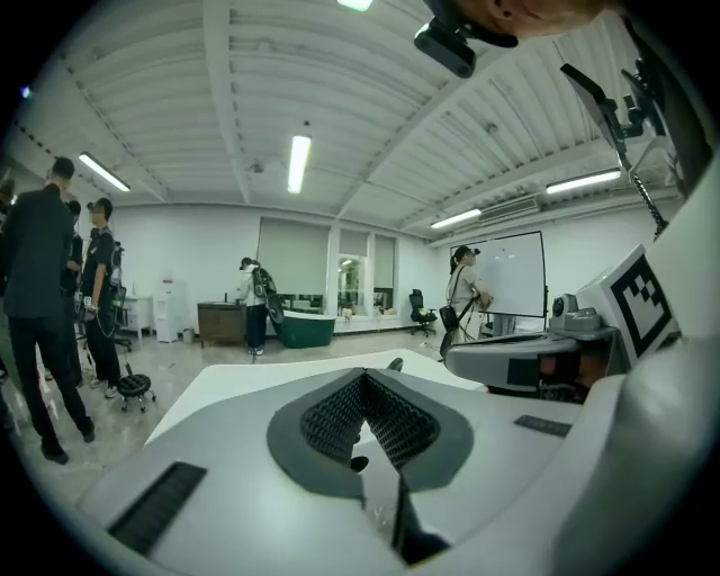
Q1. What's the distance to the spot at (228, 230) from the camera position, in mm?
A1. 2835mm from the camera.

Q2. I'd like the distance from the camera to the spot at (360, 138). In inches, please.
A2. The depth is 66in.

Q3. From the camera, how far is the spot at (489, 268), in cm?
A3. I'd say 177cm.

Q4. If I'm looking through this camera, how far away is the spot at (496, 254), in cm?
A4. The spot at (496, 254) sits about 169cm away.

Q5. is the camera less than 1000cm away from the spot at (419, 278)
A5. yes

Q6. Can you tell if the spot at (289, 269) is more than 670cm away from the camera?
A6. no

